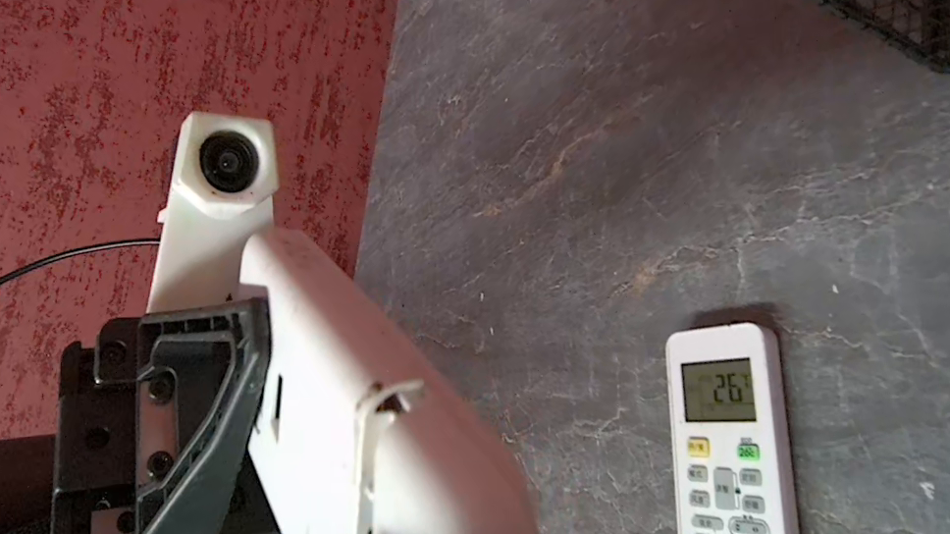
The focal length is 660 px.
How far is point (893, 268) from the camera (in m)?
0.277
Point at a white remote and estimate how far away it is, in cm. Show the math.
Position in the image: (734, 496)
Endpoints: (675, 500), (793, 490)
Span in pixels = √((793 - 675)² + (500 - 490)²) = 118 px
Actual span ≈ 5.5 cm
Depth = focal length × actual span / span in pixels = 660 × 5.5 / 118 = 30.8 cm
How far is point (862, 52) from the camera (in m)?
0.305
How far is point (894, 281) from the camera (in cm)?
27.6
